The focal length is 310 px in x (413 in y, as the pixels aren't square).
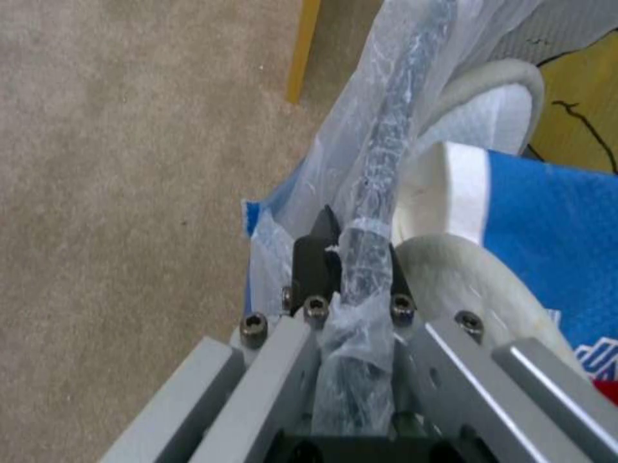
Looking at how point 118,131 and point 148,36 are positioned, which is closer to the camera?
point 118,131

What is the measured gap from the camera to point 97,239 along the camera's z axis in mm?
412

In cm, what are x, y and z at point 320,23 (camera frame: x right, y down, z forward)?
(2.8, -35.8, 71.6)

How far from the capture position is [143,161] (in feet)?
1.55

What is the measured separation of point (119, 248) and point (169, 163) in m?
0.12

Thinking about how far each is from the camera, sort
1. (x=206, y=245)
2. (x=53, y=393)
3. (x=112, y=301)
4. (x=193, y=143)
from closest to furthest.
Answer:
(x=53, y=393)
(x=112, y=301)
(x=206, y=245)
(x=193, y=143)

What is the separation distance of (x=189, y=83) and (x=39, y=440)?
432 mm

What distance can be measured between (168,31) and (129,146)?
0.717 ft

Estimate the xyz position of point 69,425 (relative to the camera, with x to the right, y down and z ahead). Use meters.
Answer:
(-0.253, 0.153, 0.332)

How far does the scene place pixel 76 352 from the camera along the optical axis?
35.8cm

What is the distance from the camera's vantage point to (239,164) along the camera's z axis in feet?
1.67

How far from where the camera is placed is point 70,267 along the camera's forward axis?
0.39 meters

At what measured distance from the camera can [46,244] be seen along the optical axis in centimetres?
39.4

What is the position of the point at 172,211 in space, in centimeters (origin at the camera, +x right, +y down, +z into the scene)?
(-19.4, -2.3, 45.1)

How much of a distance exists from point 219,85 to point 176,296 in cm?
30.6

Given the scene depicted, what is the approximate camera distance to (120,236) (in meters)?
0.42

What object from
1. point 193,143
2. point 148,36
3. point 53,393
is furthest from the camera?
point 148,36

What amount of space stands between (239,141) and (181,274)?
197 millimetres

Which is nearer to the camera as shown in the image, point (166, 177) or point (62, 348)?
point (62, 348)

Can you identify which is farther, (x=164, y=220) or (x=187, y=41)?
(x=187, y=41)

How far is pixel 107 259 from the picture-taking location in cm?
40.5

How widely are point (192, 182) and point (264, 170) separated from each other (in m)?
0.11

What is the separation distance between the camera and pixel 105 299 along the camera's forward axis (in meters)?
0.39
